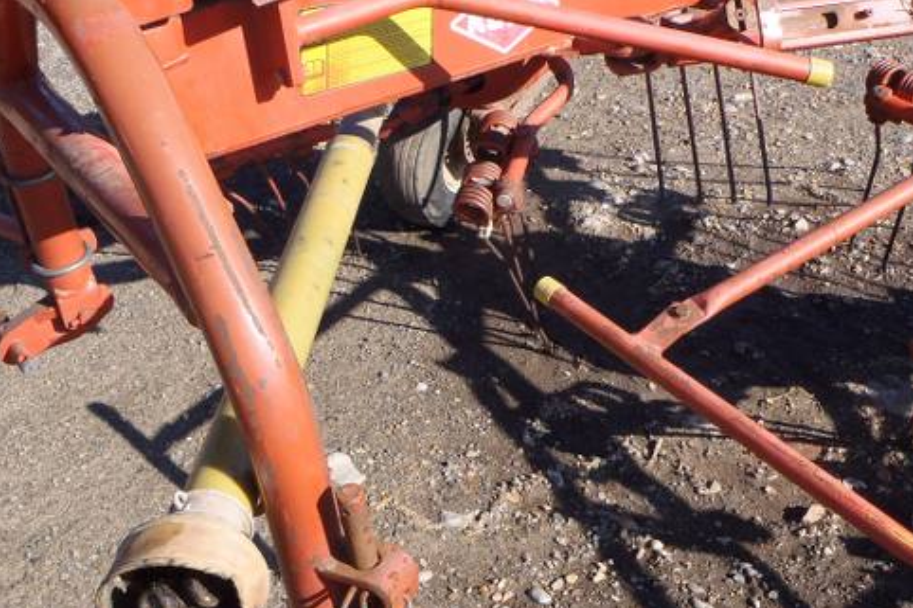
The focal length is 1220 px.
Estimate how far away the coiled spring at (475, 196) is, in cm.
210.0
